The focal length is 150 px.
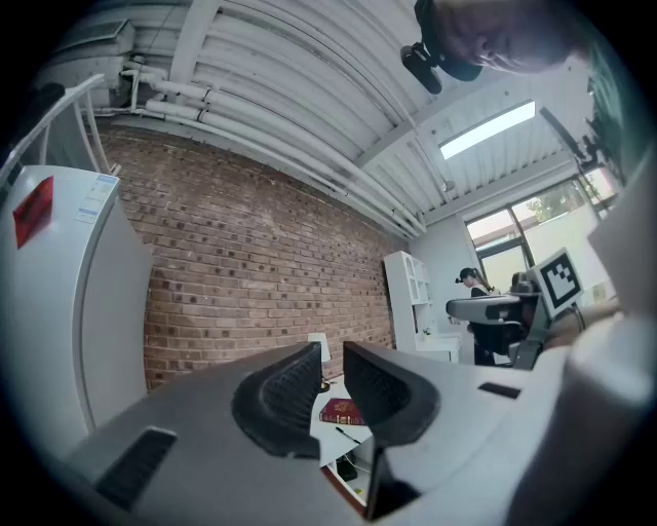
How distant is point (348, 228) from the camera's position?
1747mm

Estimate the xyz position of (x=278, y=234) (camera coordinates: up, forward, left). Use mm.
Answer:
(212, 1146, 390)

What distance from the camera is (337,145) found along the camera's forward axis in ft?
4.796

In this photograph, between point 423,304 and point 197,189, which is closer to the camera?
point 197,189

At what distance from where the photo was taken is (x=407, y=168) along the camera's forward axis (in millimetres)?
1774

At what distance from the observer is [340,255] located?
59.61 inches

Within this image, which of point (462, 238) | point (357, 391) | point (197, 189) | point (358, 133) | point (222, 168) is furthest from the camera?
point (462, 238)

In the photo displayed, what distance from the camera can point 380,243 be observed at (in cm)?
213.3

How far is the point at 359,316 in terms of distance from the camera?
4.684ft

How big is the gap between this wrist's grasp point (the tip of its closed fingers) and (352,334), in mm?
1348

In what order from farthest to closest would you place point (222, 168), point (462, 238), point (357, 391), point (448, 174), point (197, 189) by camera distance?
point (462, 238)
point (448, 174)
point (222, 168)
point (197, 189)
point (357, 391)

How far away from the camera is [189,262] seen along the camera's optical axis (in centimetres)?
70.2

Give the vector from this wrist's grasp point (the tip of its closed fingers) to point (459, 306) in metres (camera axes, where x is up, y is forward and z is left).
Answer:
(-0.016, 0.083, -0.193)

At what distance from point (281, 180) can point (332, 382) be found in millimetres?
1755

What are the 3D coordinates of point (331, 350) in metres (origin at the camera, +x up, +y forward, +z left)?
(-0.697, 1.115, -0.013)

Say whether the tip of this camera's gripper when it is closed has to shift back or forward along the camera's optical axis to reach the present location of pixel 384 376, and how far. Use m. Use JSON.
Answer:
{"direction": "back", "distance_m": 0.047}

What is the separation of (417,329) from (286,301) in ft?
6.209

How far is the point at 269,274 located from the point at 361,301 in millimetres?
943

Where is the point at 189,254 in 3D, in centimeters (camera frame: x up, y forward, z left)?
(4.6, 71.2, 80.8)

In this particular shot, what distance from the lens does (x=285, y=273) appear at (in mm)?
1088

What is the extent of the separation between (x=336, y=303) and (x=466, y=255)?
2.468 meters

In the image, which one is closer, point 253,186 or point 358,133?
point 253,186

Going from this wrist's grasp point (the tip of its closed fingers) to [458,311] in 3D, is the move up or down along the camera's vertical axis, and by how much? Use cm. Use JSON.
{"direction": "down", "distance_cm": 2.4}

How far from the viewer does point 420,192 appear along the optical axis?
2.198 m

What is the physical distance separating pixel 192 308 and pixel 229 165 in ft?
3.620

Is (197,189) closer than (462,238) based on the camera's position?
Yes

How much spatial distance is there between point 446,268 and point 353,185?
217.8cm
